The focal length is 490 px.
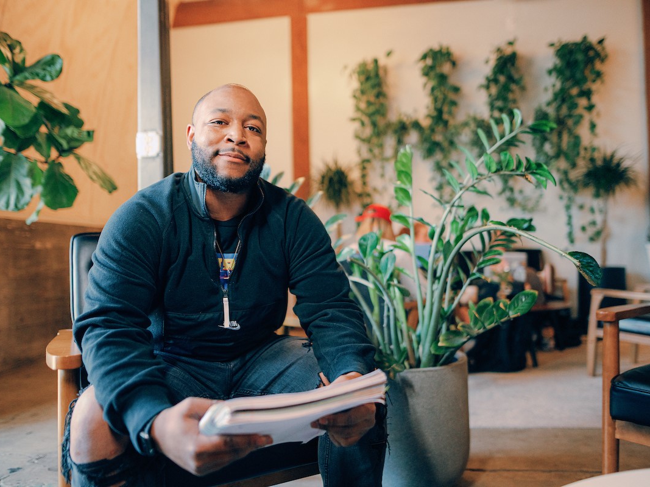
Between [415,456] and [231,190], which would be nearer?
[231,190]

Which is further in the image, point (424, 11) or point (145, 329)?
point (424, 11)

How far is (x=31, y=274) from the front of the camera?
3669 millimetres

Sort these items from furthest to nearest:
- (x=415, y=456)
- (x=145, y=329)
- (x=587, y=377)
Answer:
(x=587, y=377)
(x=415, y=456)
(x=145, y=329)

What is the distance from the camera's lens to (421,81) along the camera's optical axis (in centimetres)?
543

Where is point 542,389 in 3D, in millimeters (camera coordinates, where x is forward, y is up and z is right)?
(2970, -883, 1310)

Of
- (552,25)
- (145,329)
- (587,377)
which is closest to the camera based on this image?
(145,329)

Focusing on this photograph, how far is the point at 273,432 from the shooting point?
799 mm

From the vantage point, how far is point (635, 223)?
5185 millimetres

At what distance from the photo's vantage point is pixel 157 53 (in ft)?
6.48

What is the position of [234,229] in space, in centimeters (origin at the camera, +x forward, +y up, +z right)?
(134, 4, -24)

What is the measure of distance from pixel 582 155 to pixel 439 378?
4533 millimetres

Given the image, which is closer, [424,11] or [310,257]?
[310,257]

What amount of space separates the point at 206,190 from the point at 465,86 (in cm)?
473

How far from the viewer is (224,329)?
1252 millimetres

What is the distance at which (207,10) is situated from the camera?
5810mm

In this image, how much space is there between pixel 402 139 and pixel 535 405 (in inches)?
134

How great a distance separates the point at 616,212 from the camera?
520cm

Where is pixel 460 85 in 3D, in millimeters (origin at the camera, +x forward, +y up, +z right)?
(5373, 1721, 1473)

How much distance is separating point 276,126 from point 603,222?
3674mm

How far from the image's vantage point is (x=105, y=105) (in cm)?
417

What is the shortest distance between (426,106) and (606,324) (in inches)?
165

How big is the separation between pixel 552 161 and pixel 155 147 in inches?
175
